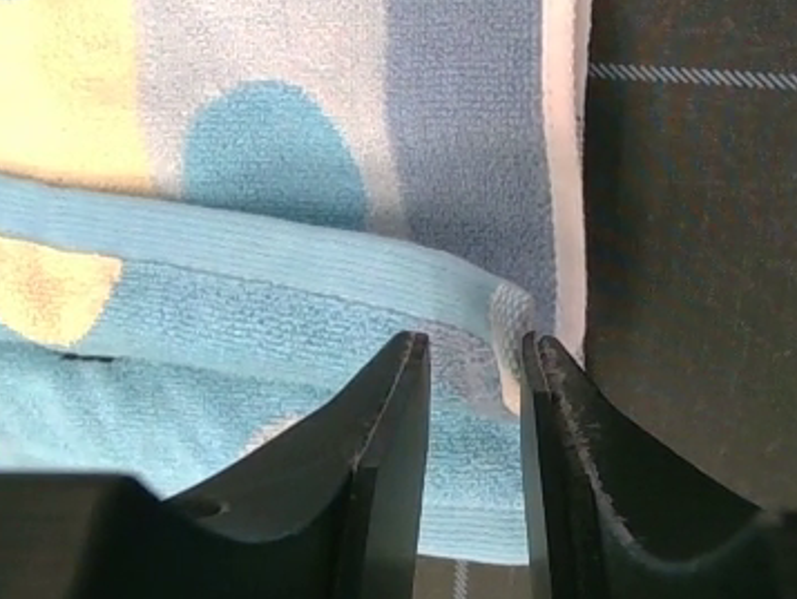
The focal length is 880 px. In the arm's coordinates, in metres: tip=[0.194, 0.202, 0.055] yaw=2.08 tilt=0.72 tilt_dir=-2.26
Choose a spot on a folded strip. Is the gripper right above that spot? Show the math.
Folded strip: at (507, 322)
Where the gripper would land: (502, 334)
Error right in the image ~ 0.001 m
Error up in the image ~ 0.003 m
Image right, in the arm's axes = (cos(yaw), sin(yaw)) = (cos(2.08), sin(2.08)) = (-0.487, 0.873)
Image up, in the arm's axes = (-sin(yaw), cos(yaw)) = (-0.873, -0.487)
Move = error right * image right + error up * image up = 0.001 * (-0.487, 0.873) + 0.003 * (-0.873, -0.487) = (-0.003, -0.001) m
New position = tip + move = (0.194, 0.202) + (-0.003, -0.001) = (0.191, 0.201) m
Length of the move = sqrt((-0.003)**2 + (-0.001)**2) = 0.003 m
Lined up (within 0.02 m)? 0.003 < 0.02, so yes
